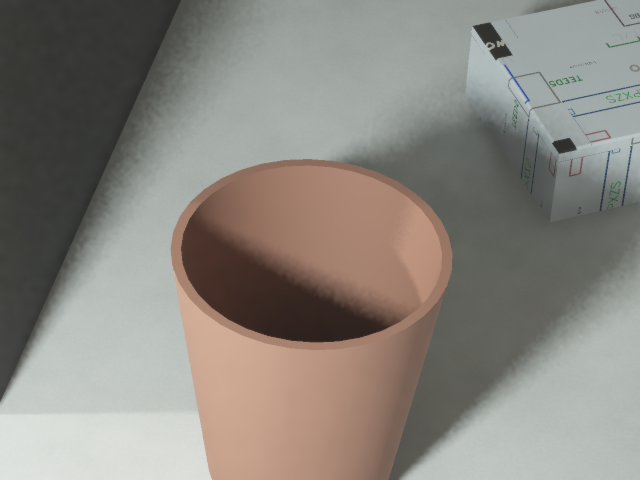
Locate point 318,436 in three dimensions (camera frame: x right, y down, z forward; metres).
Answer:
(0.000, 0.057, 0.781)

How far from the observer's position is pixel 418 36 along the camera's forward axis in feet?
3.279

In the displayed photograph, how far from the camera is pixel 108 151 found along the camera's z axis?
936 mm

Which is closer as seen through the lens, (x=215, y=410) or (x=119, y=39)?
(x=215, y=410)

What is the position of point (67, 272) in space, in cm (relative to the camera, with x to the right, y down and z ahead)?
(-8.4, 1.1, 89.7)

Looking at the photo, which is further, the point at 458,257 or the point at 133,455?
the point at 458,257

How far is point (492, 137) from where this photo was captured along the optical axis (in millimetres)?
958

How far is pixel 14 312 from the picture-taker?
848 millimetres

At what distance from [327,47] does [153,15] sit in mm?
68

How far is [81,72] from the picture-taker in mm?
876

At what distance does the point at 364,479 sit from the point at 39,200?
13.9 centimetres

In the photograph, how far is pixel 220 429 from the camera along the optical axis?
79.7 centimetres

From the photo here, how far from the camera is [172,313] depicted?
885mm

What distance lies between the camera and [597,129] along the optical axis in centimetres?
91.3

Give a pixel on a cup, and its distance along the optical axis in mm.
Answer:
[307, 286], 832 mm

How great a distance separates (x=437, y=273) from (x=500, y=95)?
0.173 m

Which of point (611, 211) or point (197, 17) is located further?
point (197, 17)

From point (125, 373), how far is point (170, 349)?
0.059 ft
